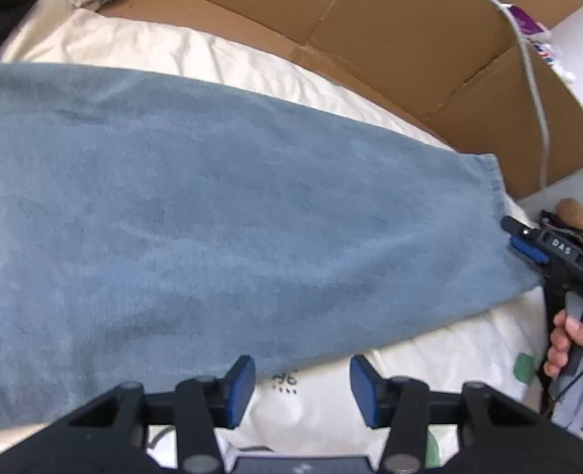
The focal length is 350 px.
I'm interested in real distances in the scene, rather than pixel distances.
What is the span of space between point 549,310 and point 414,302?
0.999 ft

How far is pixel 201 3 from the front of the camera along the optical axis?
0.42m

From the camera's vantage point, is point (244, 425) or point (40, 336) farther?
point (244, 425)

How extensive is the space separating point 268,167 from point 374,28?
1.040 feet

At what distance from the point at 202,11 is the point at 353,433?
1.728ft

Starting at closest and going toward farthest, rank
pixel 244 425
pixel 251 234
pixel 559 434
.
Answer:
1. pixel 559 434
2. pixel 244 425
3. pixel 251 234

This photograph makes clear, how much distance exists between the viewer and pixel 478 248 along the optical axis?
0.36 metres

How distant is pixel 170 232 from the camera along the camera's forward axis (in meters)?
0.24

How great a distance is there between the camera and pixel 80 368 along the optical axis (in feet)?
0.57

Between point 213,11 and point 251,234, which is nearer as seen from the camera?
point 251,234

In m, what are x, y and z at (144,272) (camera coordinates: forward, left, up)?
(0.221, 0.099, -0.022)

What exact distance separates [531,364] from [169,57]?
0.57 meters

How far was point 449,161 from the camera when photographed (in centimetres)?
41.1

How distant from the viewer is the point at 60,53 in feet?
0.85

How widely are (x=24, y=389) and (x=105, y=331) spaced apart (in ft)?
0.23

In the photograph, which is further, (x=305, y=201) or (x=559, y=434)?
(x=305, y=201)

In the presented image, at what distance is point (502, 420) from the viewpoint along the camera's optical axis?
74 mm

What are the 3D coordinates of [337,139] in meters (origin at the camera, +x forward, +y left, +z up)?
(0.347, -0.046, 0.100)

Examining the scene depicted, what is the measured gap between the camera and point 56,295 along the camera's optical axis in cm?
18.6

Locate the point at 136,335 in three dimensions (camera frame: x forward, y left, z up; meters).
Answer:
(0.194, 0.096, -0.058)

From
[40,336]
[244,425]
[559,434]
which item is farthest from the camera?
[244,425]

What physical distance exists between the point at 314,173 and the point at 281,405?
202 mm

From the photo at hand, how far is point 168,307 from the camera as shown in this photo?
211 mm
